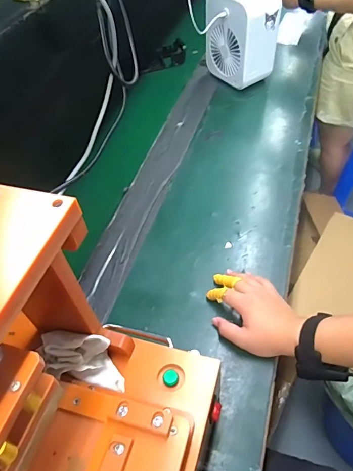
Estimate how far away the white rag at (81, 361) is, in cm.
40.0
